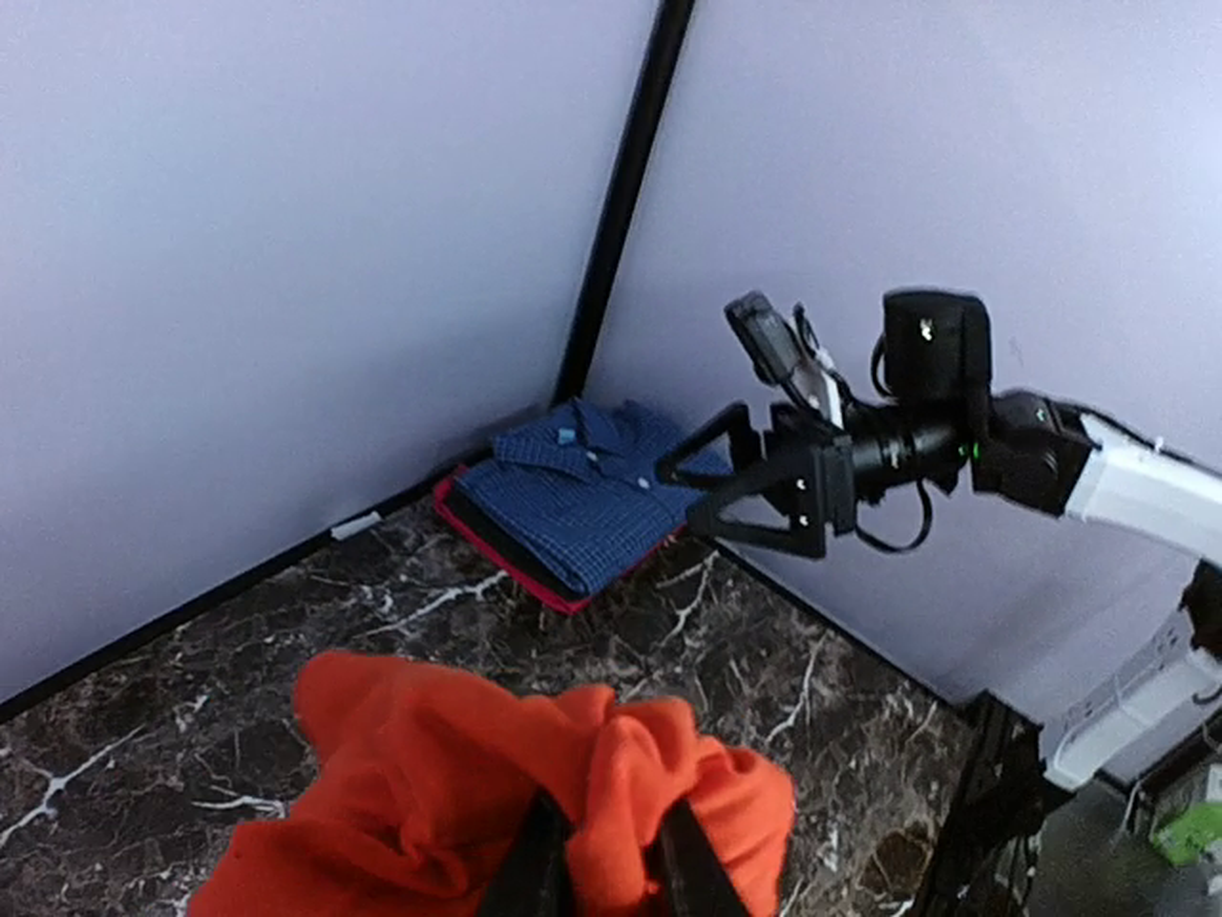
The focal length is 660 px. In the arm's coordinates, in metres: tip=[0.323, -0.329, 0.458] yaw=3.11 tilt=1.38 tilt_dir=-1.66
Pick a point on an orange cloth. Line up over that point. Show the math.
Orange cloth: at (434, 759)
Spot straight below the gripper: (610, 808)
Error right in the picture ~ -0.028 m
Error up in the picture ~ 0.005 m
Picture right, in the arm's axes = (cos(yaw), sin(yaw)) = (cos(3.11), sin(3.11)) = (-1.000, 0.032)
Picture up, in the arm's axes = (-sin(yaw), cos(yaw)) = (-0.032, -1.000)
Move = error right * picture right + error up * picture up = -0.028 * (-1.000, 0.032) + 0.005 * (-0.032, -1.000) = (0.028, -0.006) m
Target = tip + move = (0.323, -0.329) + (0.028, -0.006) = (0.351, -0.335) m
Distance to move = sqrt(0.028**2 + (-0.006)**2) = 0.029 m
Lined up before the move (within 0.02 m)? 0.029 >= 0.02, so no
